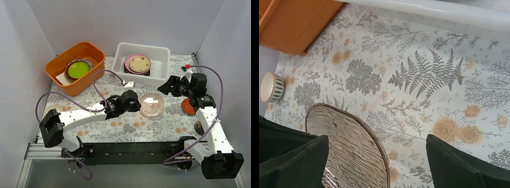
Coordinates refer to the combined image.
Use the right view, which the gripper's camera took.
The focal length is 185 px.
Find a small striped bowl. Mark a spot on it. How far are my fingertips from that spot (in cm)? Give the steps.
Where the fingertips would meet: at (377, 138), depth ≈ 14.9 cm
Small striped bowl: at (272, 87), depth ≈ 64.4 cm
Ahead = object depth − fingertip depth = 64.4 − 14.9 = 49.5 cm
Right of the fingertips ≈ -37.3 cm
Down from the fingertips ≈ -11.5 cm
Total distance = √(ahead² + right² + down²) = √(49.5² + (-37.3)² + (-11.5)²) = 63.0 cm
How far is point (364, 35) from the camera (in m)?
0.47
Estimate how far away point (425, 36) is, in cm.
36.9
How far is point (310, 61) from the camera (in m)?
0.61
